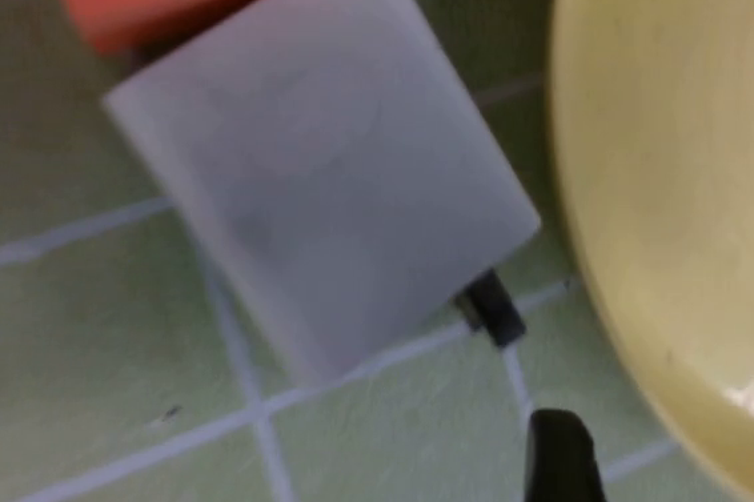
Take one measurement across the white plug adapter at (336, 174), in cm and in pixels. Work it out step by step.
Actual size: about 5.0 cm
Edges: (237, 13), (425, 319)
Apparent size = sqrt((425 - 237)^2 + (319 - 13)^2) = 359 px
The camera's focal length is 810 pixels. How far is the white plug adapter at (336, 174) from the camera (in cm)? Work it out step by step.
Distance = focal length * actual size / apparent size = 810 * 5.0 / 359 = 11.3 cm
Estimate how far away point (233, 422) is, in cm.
13.9
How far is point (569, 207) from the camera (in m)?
0.15
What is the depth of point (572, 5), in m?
0.15
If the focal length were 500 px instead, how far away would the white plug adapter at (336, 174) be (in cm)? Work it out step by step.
Distance = focal length * actual size / apparent size = 500 * 5.0 / 359 = 7.0 cm
